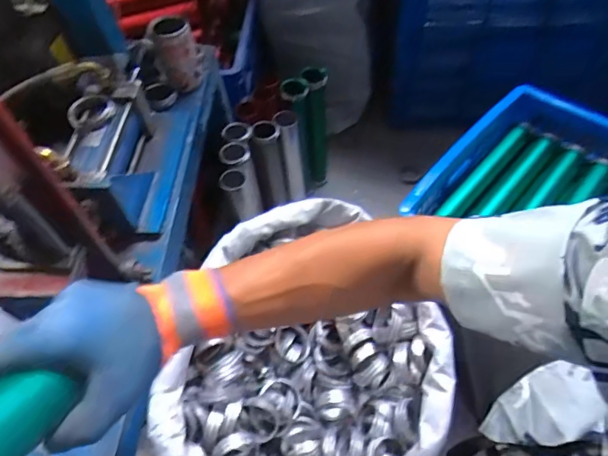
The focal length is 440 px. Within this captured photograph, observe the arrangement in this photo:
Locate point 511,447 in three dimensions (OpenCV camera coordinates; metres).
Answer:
(0.234, 0.247, 0.498)

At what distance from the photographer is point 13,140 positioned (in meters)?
0.378

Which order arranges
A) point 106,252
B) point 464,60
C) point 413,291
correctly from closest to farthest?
1. point 413,291
2. point 106,252
3. point 464,60

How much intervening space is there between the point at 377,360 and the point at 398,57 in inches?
31.33

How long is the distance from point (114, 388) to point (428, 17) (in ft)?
3.169

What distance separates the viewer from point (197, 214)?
122.7cm

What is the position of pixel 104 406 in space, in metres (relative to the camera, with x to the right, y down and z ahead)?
(-0.140, 0.125, 0.312)

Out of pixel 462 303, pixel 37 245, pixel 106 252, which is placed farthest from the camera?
pixel 106 252

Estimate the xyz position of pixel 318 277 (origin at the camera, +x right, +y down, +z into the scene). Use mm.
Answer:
(12, 42, 377)

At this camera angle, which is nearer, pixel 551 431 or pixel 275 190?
pixel 551 431

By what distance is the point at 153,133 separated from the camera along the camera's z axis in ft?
2.334

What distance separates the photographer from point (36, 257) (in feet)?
1.564

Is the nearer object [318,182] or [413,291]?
[413,291]

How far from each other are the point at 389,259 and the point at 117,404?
9.36 inches

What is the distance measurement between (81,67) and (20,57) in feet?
0.502

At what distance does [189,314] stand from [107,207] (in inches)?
10.66

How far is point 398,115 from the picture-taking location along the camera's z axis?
125.9cm

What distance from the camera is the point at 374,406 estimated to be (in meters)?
0.606

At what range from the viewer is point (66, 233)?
467mm

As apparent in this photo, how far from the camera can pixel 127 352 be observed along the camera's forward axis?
1.072ft

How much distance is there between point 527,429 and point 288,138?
2.234 ft

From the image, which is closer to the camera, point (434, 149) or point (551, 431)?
point (551, 431)

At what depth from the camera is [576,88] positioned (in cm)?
115.4
